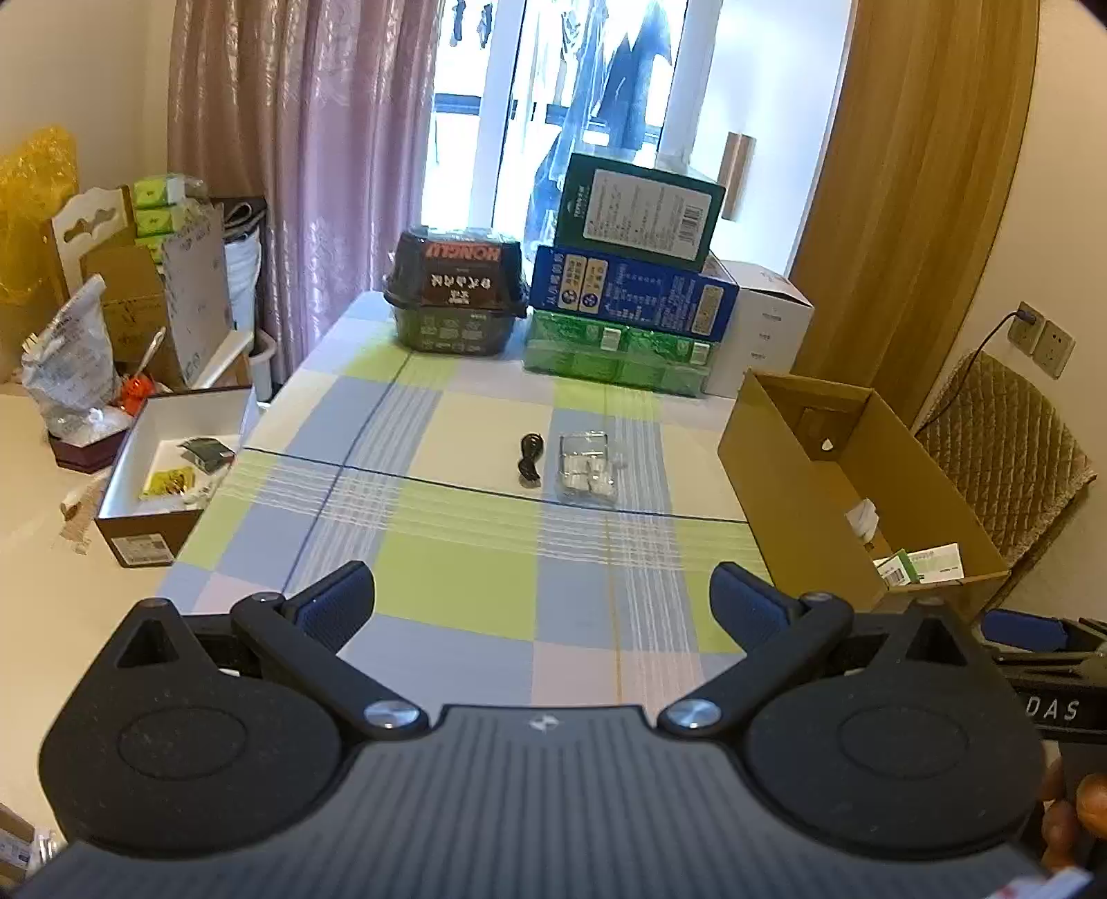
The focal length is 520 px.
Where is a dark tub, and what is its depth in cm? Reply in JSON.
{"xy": [452, 298], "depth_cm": 66.9}
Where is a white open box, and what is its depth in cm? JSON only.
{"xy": [162, 477], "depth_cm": 77.0}
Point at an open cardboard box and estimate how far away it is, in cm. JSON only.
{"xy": [796, 477], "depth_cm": 46.2}
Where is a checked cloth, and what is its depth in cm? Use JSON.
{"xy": [457, 554], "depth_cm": 46.5}
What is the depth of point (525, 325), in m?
0.826
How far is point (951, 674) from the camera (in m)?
0.054
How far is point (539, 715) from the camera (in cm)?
6.0
